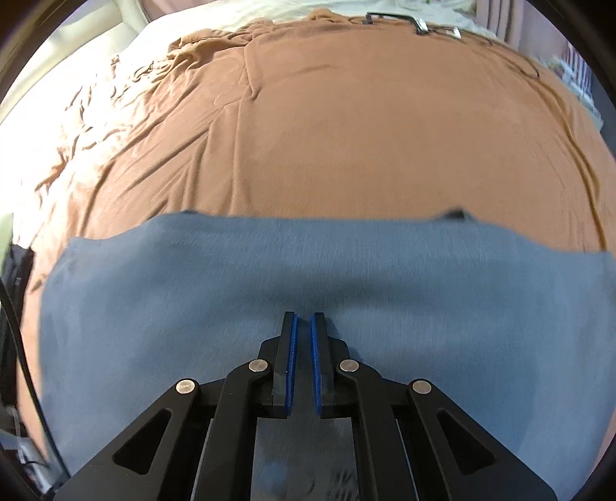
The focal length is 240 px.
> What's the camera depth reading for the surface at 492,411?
8.2 cm
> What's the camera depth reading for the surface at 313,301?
12.4 cm
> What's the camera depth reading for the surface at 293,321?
11.2 cm
